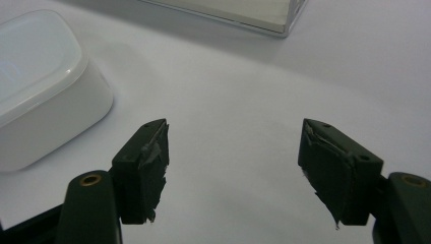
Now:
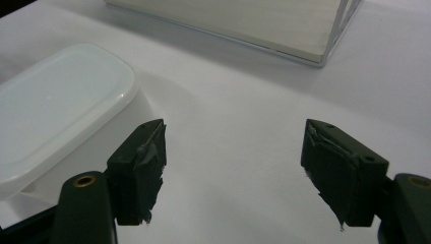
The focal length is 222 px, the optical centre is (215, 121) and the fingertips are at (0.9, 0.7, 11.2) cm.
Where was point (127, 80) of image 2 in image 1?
[74, 55]
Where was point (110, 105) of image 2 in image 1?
[57, 80]
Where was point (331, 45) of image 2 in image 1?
[293, 14]
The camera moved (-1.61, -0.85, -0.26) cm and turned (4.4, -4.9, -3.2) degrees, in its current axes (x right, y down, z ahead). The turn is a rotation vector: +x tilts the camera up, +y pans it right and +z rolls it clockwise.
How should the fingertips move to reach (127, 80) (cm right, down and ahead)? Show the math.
Same point in image 1: (74, 55)
Lens distortion: small
Without the rotation = (74, 55) rotated by (-4.4, 4.9, 3.2) degrees = (105, 69)
Parallax in x = 105 - 127 = -22 px
Pixels from centre = 105 - 215 = -110 px
Depth = (focal length × move right - pixels from centre × move ahead) / parallax = (222 × (-1.61) - (-110) × (-0.26)) / (-22) = (-357.42 - 28.6) / (-22) = -386.02 / (-22) = 17.5 cm
Right of the camera = (x - centre x) × depth / focal length = (127 - 215) × 17.5 / 222 = -6.9 cm
Down from the camera = (y - centre y) × depth / focal length = (80 - 121) × 17.5 / 222 = -3.2 cm
Offset = (right, down, depth) - fingertips = (-6.9, -3.2, 17.5) - (0.9, 0.7, 11.2) = (-7.8, -3.9, 6.3) cm
Between the fingers? no
